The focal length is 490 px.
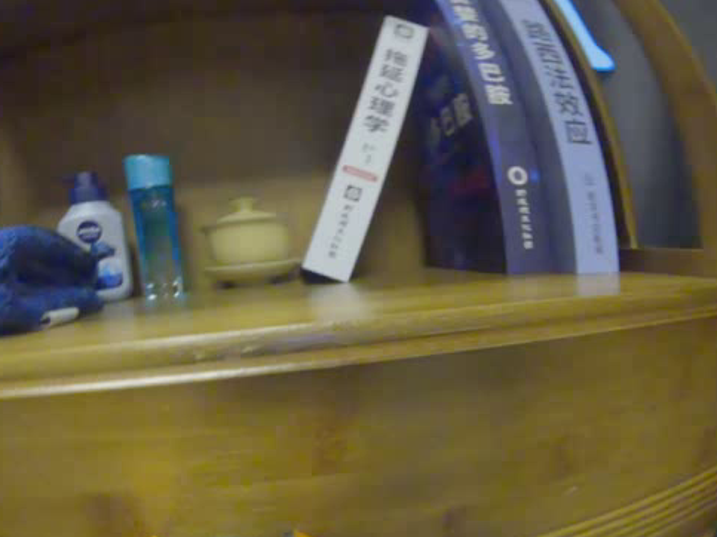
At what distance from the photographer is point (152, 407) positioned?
12.8 cm

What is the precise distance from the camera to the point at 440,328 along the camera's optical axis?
158mm

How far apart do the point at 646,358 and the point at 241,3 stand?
1.850 ft

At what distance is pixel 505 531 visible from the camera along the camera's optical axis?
15.9 centimetres

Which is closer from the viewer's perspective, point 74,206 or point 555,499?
point 555,499

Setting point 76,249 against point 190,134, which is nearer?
point 76,249

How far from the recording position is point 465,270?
15.66 inches

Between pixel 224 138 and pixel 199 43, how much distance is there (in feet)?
0.50

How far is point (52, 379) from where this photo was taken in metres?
0.13

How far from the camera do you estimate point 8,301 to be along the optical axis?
0.18 metres

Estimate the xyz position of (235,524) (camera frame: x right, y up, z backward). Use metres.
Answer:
(-0.036, -0.094, -0.132)

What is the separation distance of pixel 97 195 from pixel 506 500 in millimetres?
441

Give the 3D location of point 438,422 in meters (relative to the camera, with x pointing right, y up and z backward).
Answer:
(0.028, -0.056, -0.152)

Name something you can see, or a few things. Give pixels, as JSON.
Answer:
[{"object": "countertop", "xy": [305, 319]}]

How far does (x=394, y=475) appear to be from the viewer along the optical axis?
146 mm

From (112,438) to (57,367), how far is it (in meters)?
0.03

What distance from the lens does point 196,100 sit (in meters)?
0.51

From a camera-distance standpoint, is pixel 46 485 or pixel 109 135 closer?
pixel 46 485
